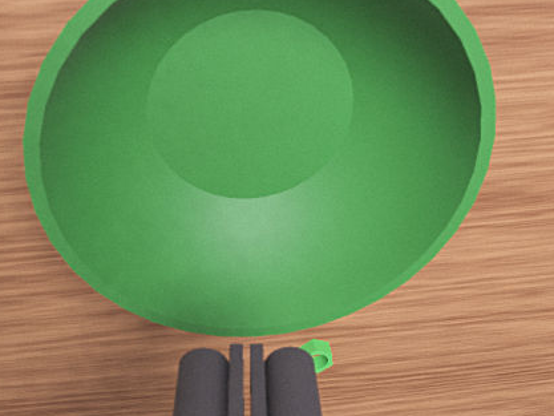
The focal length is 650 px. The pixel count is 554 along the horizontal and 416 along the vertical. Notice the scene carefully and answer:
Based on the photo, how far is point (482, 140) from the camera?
0.135 m

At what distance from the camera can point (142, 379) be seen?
207 mm

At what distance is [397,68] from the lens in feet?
0.472

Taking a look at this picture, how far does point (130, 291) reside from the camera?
0.147 m

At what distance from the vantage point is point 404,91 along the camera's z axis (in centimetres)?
14.7

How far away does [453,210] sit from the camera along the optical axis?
0.477ft

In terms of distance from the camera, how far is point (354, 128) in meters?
0.159

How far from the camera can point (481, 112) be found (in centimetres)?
13.1

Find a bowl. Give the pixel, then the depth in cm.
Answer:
(259, 129), 15.6 cm
